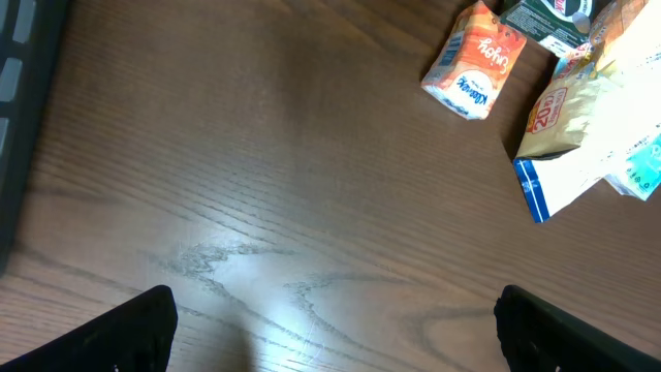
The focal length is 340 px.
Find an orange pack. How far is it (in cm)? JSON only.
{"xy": [465, 79], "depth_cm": 24.6}
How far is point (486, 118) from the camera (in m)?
0.291
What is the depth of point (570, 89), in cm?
25.6
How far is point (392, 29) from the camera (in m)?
0.268
